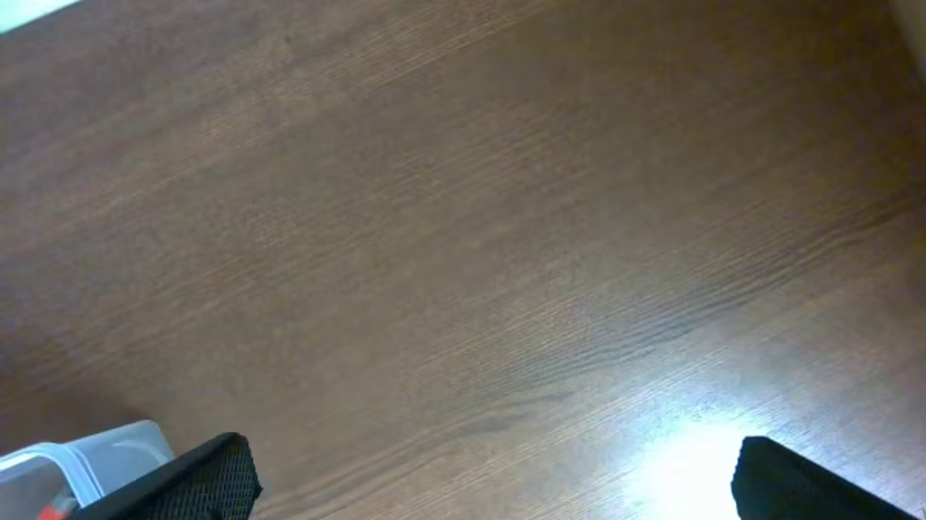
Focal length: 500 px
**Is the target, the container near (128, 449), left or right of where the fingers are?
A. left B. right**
A.

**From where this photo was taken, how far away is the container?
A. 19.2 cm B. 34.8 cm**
B.

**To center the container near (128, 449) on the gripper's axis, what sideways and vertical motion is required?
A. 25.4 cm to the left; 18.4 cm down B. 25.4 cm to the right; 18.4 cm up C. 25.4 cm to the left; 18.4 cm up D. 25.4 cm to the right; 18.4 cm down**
A.

